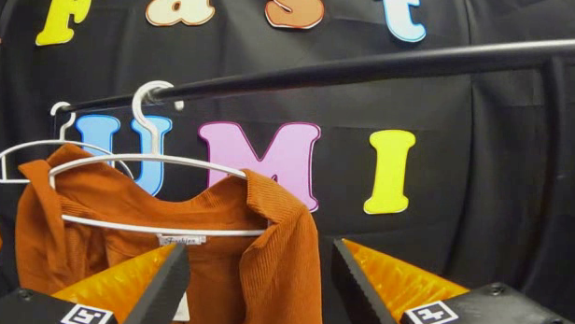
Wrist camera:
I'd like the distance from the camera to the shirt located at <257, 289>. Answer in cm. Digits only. 35.0
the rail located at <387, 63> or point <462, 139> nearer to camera rail located at <387, 63>
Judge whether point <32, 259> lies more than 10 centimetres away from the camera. yes
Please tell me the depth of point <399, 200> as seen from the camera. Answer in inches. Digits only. 39.1
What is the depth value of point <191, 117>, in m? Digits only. 0.879
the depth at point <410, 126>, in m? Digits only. 0.990
